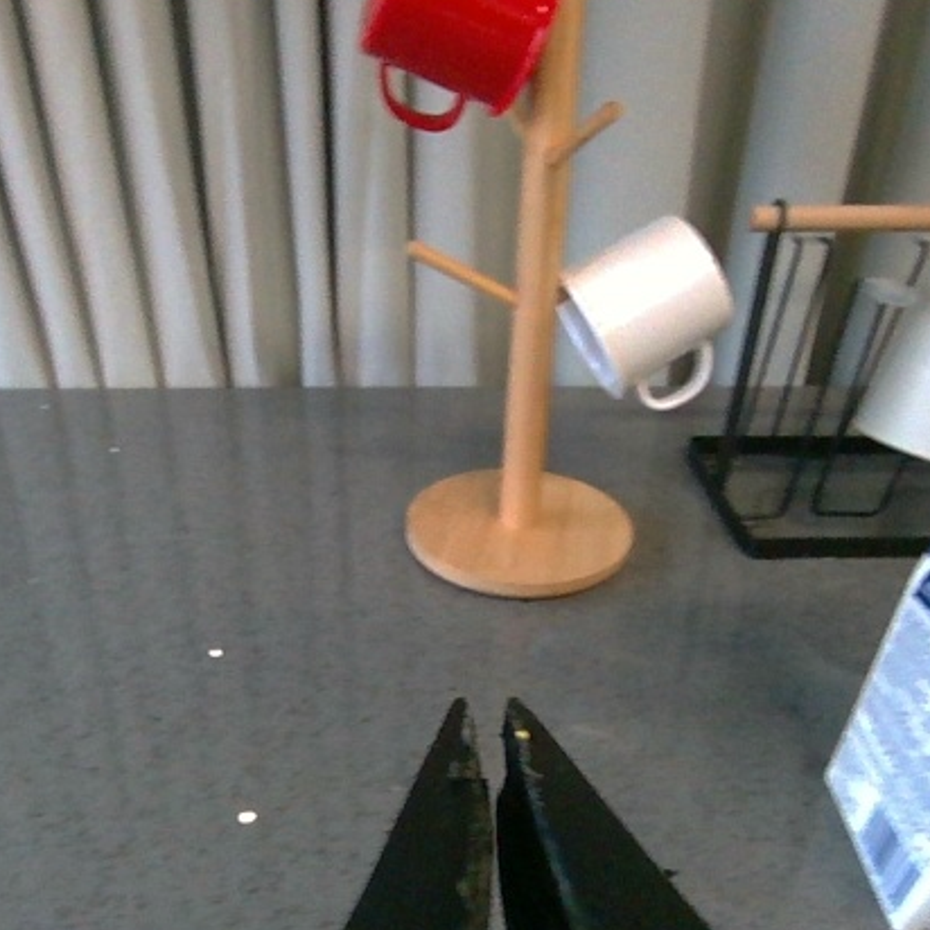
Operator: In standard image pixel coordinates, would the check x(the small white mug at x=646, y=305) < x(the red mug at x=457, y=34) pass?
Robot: No.
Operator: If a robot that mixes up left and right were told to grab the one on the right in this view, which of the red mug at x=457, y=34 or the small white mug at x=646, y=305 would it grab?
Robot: The red mug.
